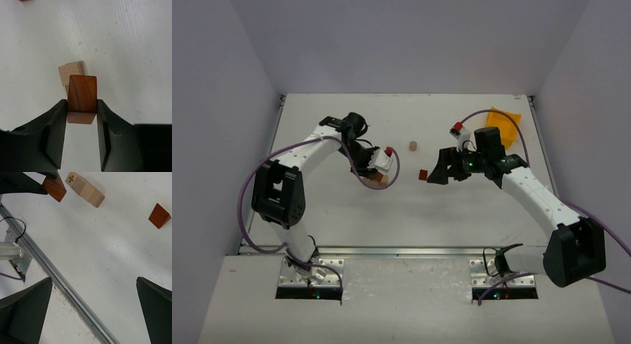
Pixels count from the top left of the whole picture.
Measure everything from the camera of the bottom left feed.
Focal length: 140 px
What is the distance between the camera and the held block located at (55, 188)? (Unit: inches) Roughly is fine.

10 in.

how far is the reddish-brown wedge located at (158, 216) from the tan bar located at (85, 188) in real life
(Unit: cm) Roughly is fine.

16 cm.

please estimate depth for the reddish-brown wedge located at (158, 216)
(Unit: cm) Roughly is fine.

24 cm.

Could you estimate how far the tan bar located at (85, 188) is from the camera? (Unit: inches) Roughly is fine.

12 in.

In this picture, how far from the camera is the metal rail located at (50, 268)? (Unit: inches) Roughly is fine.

17 in.

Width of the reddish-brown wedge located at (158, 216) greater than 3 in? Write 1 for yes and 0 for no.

0

